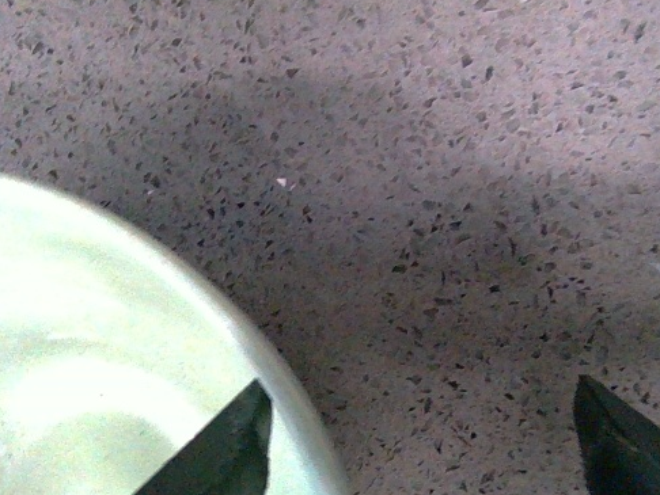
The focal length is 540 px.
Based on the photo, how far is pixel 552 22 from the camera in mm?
115

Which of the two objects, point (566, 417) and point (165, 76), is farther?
point (165, 76)

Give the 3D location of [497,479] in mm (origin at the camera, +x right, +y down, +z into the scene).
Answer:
(35, 48, 108)

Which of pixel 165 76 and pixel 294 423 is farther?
pixel 165 76

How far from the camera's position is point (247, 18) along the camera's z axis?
12.7 cm

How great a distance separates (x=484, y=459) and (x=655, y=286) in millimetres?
50

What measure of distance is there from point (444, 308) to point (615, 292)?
36 millimetres

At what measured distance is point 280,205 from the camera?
0.398ft

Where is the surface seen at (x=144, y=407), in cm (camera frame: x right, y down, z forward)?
(-4.1, 3.6, 12.1)

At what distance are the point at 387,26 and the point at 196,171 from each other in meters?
0.05

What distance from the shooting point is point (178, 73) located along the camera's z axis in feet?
0.42

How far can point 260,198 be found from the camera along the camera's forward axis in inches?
4.81

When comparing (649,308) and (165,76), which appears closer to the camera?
(649,308)

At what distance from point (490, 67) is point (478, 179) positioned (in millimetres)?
25

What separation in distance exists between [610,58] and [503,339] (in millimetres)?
64

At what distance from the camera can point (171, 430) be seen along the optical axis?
0.394 ft

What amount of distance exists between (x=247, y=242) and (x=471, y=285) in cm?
5.0

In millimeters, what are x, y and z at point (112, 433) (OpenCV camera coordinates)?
(-48, 42, 122)

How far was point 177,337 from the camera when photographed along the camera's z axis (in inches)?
4.67

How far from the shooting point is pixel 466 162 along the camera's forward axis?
0.378 ft

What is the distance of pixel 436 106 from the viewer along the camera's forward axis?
0.12 metres
